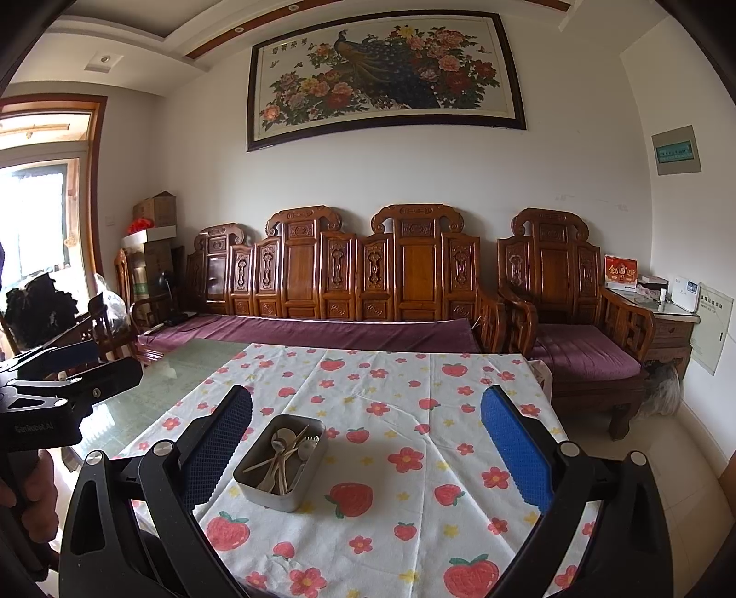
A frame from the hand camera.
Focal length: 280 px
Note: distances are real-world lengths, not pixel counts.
**Question:** dist point column 250, row 190 to point column 368, row 90?
**Answer:** 1.04 meters

**Question:** Give the depth of point column 232, row 195 relative to the camera.
**Answer:** 1.76 meters

**Question:** Estimate how far from the lens point column 368, row 90 is.
**Answer:** 1.35 meters

**Question:** depth check: point column 318, row 352 vs point column 250, row 190, which is farther
**Answer:** point column 250, row 190

